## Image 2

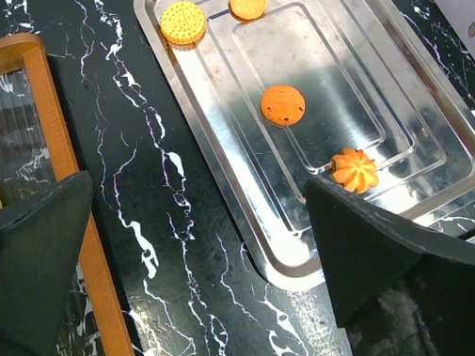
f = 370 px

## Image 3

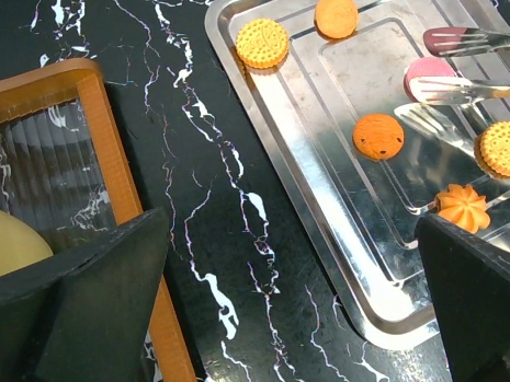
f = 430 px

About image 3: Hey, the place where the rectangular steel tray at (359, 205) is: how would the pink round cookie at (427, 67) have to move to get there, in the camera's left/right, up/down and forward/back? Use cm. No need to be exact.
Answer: 7 left, 12 down, 4 back
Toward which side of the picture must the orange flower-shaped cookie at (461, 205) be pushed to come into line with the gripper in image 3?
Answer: left
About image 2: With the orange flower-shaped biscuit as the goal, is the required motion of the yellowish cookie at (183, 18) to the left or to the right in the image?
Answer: right
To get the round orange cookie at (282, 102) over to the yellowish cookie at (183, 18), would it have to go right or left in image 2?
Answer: left
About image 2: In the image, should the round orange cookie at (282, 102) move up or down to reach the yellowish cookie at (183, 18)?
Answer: up
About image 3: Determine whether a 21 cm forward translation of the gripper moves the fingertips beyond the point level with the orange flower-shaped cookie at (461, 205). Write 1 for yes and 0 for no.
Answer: 1
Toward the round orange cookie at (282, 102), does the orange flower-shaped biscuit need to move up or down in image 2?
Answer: up
